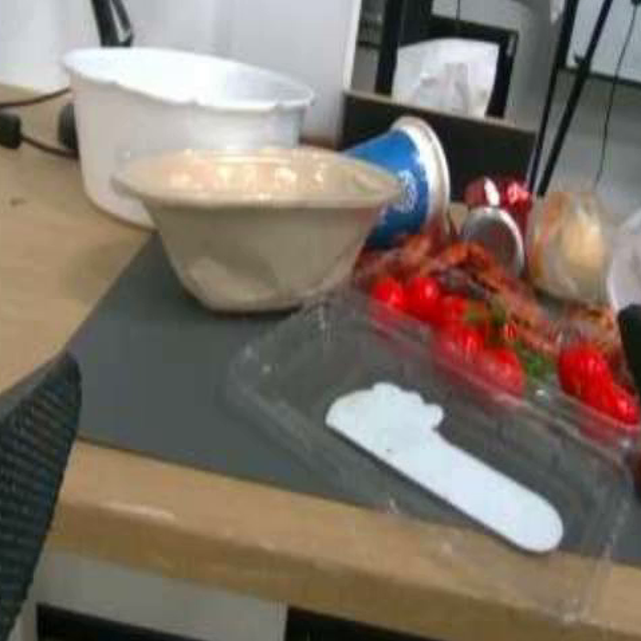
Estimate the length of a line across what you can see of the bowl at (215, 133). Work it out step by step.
Real size ≈ 18.1 cm
Endpoints: (78, 138), (299, 131)
Size in pixels = √((299 - 78)² + (138 - 131)²) = 221 px
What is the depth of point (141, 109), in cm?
48.6
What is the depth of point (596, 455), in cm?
33.1
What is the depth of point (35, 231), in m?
0.499
